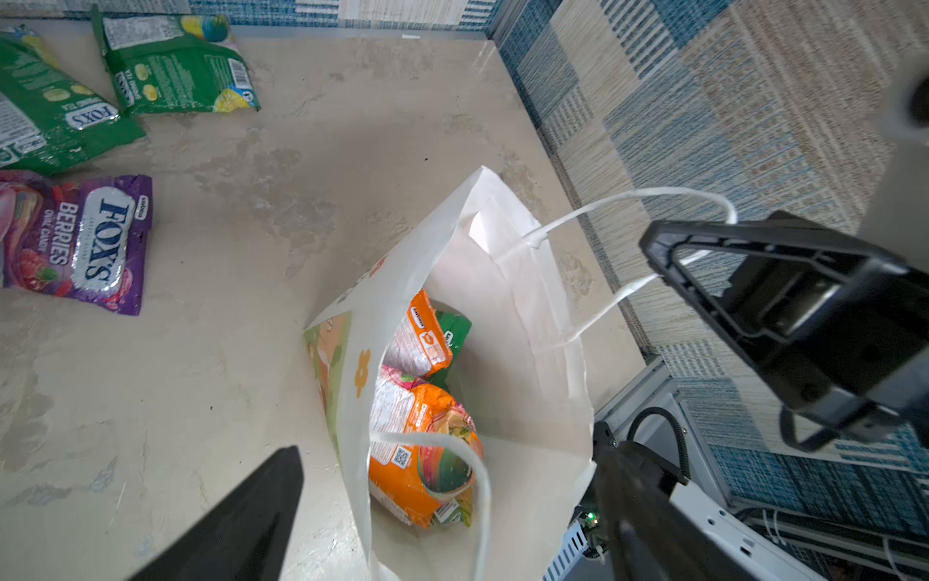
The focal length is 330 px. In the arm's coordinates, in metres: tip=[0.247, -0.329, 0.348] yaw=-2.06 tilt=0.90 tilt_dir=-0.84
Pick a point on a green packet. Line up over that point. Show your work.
Green packet: at (456, 330)
Going straight down, the gripper lands at: (328, 426)
Error right in the image ≈ 0.097 m
Error up in the image ≈ 0.084 m
Image right, in the arm's axes = (cos(yaw), sin(yaw)) = (cos(-2.06), sin(-2.06)) = (-0.470, -0.883)
Image up, in the arm's axes = (-sin(yaw), cos(yaw)) = (0.883, -0.470)
Move = error right * image right + error up * image up = 0.097 * (-0.470, -0.883) + 0.084 * (0.883, -0.470) = (0.029, -0.125) m
New position = tip + move = (0.247, -0.329) + (0.029, -0.125) = (0.276, -0.454) m
Distance to move = sqrt(0.029^2 + (-0.125)^2) = 0.128 m
Already lined up (within 0.02 m)? 0.128 >= 0.02, so no
